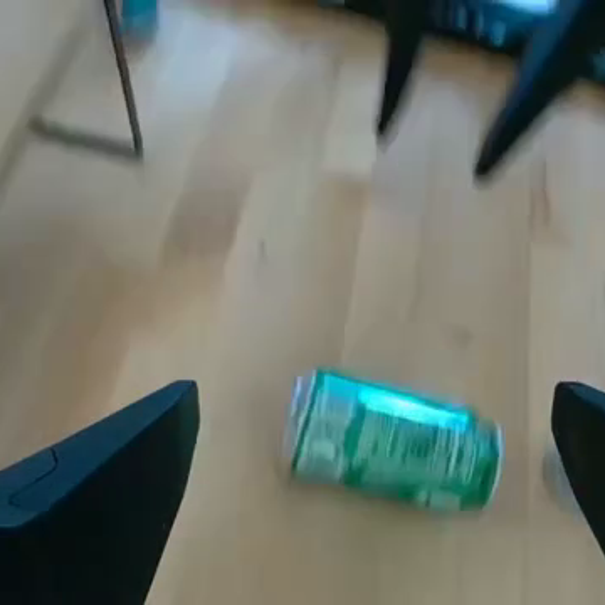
Teleop check — nudging the hand 0.3 metres forward, would it still be short of the green can?
a: Yes
b: No

b

left/right + up/down from the gripper's centerline to the green can
a: right: 0.02 metres / up: 0.11 metres
b: left: 0.02 metres / down: 0.11 metres
c: right: 0.02 metres / down: 0.11 metres
d: left: 0.02 metres / up: 0.11 metres

c

